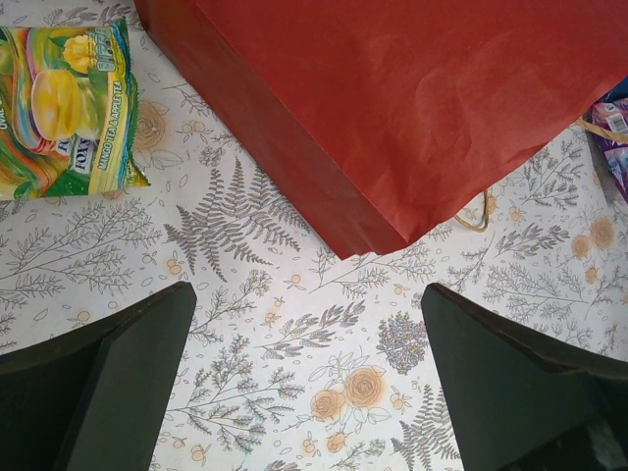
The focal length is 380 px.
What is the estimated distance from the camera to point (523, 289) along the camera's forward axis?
1.425 feet

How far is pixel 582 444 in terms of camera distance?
0.064 m

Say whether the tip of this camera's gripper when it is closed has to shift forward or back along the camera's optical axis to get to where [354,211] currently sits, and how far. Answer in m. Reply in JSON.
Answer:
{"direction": "forward", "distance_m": 0.116}

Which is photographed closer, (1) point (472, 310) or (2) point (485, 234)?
(1) point (472, 310)

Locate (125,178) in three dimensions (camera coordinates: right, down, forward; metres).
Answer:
(-0.148, -0.049, 0.294)

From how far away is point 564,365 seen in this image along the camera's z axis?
0.071 meters

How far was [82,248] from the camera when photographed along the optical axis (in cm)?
30.5

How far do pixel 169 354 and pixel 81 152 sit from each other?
0.224m

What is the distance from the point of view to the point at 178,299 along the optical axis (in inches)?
5.23

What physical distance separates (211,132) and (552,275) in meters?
0.412

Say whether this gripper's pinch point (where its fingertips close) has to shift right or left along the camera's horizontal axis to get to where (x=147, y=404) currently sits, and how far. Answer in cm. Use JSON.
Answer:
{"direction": "left", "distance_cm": 4.5}

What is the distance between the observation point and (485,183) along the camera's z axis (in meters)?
0.229

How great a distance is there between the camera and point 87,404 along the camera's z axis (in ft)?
0.263

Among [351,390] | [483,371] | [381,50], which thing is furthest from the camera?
[351,390]

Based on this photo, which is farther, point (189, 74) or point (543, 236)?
point (543, 236)

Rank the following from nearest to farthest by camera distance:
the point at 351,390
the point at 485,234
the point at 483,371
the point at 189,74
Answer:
the point at 483,371, the point at 189,74, the point at 351,390, the point at 485,234

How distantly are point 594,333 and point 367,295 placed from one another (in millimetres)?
311

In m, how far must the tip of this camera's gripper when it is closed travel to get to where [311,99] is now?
0.128

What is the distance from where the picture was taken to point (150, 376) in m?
0.110

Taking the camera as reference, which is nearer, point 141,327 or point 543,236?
point 141,327

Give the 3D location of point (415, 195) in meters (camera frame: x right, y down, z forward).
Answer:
(0.061, -0.028, 0.236)

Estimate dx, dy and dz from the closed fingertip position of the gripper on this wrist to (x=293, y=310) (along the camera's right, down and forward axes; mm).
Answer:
(-17, 46, 206)

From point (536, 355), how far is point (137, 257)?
30.8 centimetres

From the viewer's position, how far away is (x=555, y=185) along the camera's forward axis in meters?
0.452

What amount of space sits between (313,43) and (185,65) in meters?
0.135

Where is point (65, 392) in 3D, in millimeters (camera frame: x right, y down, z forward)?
(-49, 29, 73)

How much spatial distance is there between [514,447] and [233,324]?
0.927 ft
